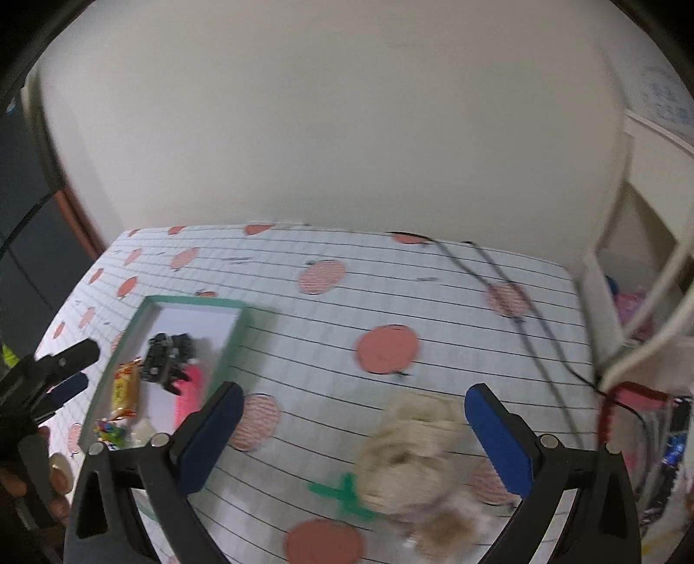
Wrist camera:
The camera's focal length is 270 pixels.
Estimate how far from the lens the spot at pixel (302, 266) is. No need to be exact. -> 40 cm.
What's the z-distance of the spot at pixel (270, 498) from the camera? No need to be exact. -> 19 cm.
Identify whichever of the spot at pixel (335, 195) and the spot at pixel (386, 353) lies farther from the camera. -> The spot at pixel (335, 195).
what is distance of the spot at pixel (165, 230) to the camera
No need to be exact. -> 59 cm.
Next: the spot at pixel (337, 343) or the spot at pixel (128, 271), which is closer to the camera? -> The spot at pixel (337, 343).
